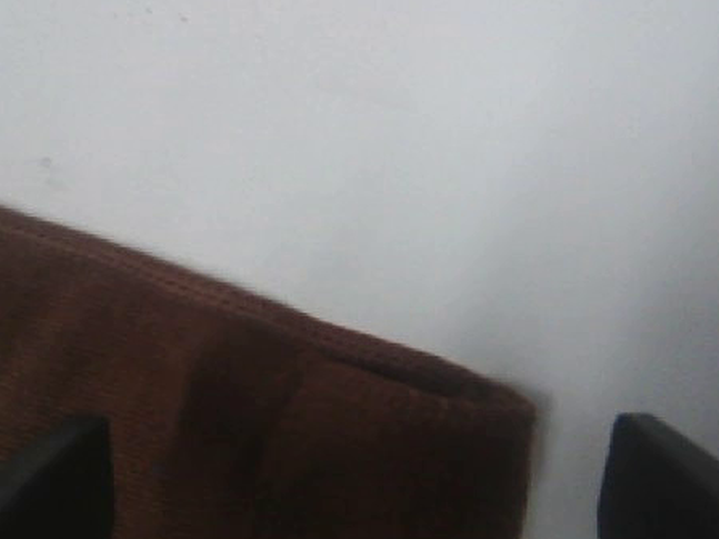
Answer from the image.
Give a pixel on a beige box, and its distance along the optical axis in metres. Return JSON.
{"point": null, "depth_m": null}

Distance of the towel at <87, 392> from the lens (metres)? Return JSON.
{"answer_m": 0.151}

